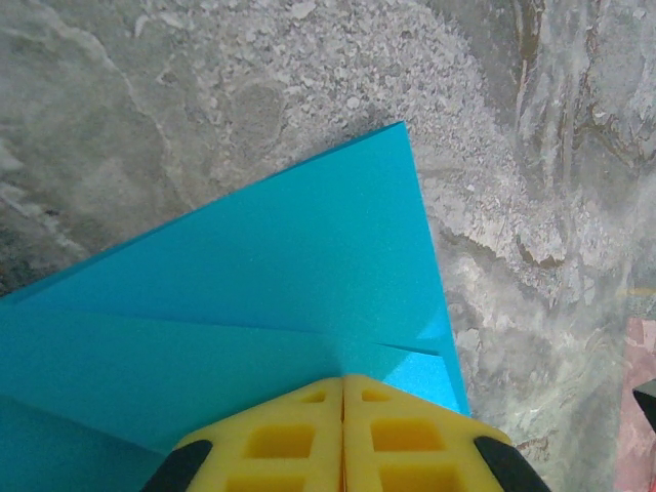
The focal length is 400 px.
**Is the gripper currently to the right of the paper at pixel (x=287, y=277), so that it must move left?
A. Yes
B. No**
A

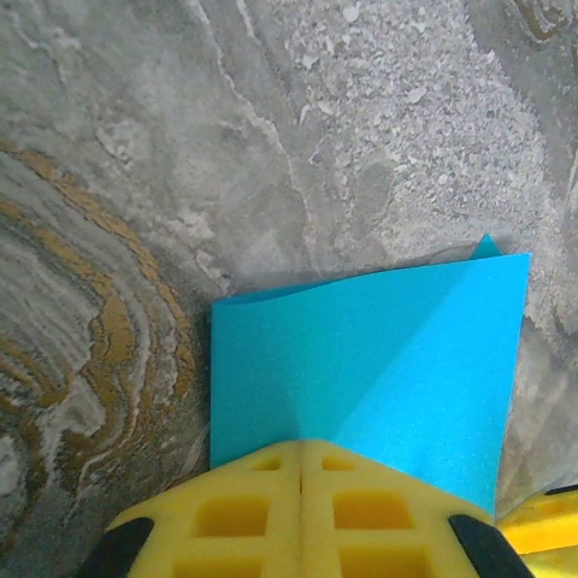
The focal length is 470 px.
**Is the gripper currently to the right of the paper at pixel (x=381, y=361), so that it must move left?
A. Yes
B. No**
B

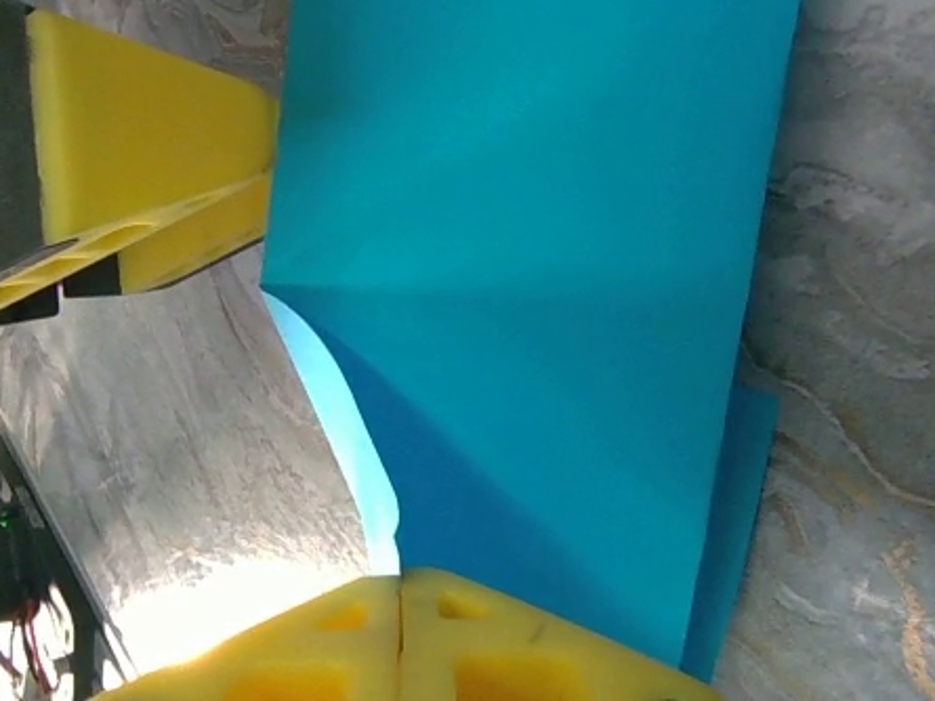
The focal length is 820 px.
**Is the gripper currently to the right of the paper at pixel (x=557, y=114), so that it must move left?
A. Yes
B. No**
B

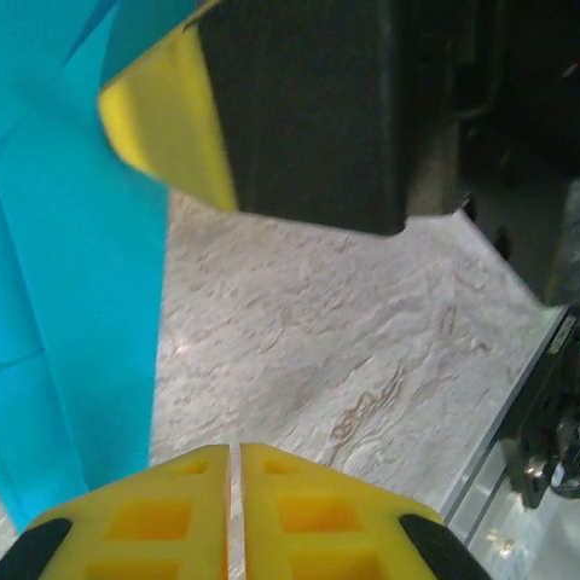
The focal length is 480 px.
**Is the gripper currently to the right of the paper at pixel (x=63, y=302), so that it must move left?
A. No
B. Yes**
B

